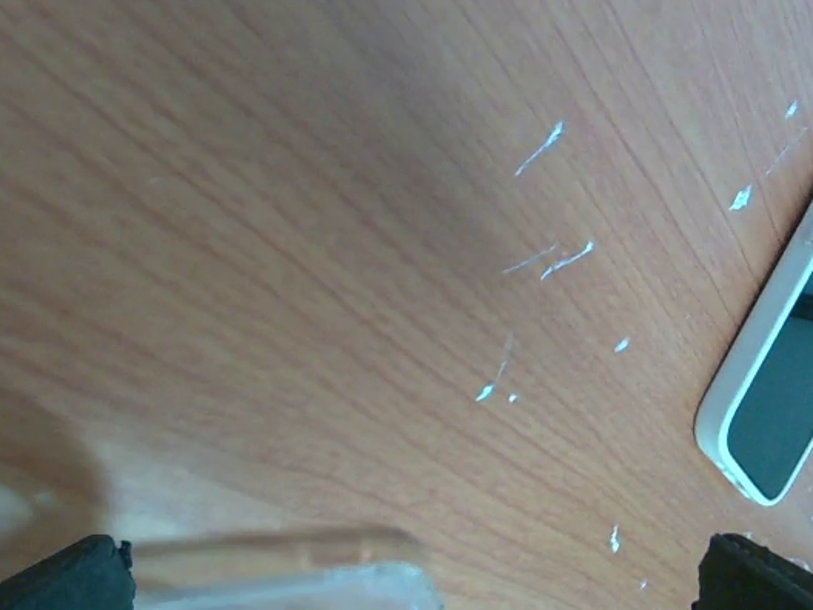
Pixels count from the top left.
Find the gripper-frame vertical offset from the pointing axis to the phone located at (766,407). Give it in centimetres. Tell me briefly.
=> It's 3.8 cm down in the gripper's frame.
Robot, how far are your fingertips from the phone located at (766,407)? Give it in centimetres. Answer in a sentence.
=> The phone located at (766,407) is located 17.9 cm from the end effector's fingertips.
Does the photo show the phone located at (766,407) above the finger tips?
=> Yes.
